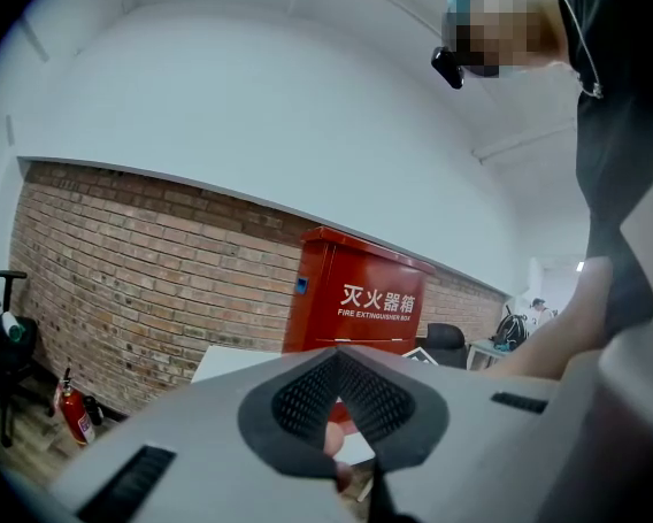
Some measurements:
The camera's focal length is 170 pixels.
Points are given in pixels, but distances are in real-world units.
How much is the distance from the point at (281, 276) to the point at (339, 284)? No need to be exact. 0.52m
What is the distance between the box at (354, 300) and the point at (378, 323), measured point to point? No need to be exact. 0.09m
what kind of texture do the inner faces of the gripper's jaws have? they're dark and covered in a grid of little dimples or holes.
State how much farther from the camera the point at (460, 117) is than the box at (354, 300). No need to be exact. 0.90m
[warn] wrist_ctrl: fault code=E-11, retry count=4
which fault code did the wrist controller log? E-11
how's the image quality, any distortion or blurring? it's a bright wide-angle shot with curved distortion, and a patch at the top right is pixelated.
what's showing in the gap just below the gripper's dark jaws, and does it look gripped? someone's fingers, not clearly gripped
